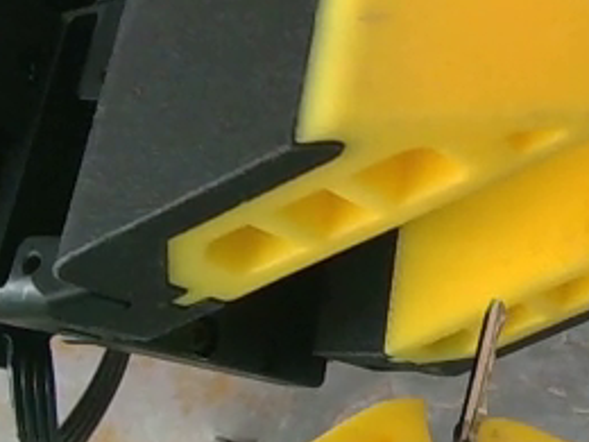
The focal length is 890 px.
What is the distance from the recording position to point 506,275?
0.138 meters

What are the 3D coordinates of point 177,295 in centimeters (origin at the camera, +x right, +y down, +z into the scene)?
(-1.4, 0.9, 11.6)

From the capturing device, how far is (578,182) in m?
0.133

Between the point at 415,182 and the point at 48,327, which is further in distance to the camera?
the point at 48,327

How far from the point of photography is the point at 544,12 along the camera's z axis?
3.66 inches

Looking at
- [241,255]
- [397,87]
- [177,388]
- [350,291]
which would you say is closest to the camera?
[397,87]

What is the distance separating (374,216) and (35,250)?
0.044m

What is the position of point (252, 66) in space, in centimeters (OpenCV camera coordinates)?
(-0.4, -1.6, 9.5)

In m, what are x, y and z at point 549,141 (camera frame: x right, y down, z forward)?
(0.028, -0.009, 0.095)

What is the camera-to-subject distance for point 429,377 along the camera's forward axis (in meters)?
0.533

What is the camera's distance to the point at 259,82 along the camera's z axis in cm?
9.4

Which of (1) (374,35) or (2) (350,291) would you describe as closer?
(1) (374,35)

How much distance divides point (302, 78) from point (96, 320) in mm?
47

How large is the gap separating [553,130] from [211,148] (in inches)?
1.44

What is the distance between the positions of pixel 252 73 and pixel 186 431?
71.2 centimetres

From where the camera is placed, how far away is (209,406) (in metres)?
0.777

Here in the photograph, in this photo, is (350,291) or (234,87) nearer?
(234,87)

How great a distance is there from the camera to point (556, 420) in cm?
42.0

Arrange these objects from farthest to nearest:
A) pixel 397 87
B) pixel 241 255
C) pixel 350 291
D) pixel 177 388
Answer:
pixel 177 388, pixel 350 291, pixel 241 255, pixel 397 87

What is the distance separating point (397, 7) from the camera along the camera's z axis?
0.298ft

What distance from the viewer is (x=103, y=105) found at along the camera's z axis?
4.26 inches

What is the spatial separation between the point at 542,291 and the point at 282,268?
0.157 feet
